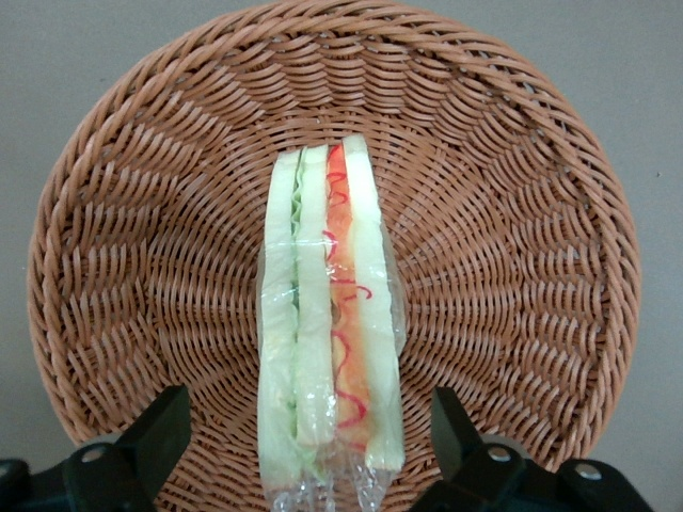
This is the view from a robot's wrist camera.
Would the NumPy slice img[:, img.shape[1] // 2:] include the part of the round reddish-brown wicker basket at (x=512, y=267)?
Yes.

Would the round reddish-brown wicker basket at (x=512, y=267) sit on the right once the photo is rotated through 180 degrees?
No.

